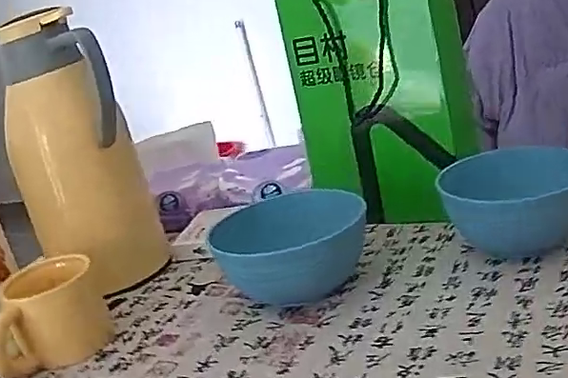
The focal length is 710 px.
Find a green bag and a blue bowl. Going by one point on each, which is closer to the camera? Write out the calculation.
Green bag: pixel (374, 44), depth ≈ 70.1 cm
Blue bowl: pixel (315, 259), depth ≈ 59.3 cm
Comparison: 59.3 < 70.1
Closer: blue bowl
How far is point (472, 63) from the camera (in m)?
1.329
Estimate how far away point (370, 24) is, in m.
0.695
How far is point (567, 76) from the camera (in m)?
1.229
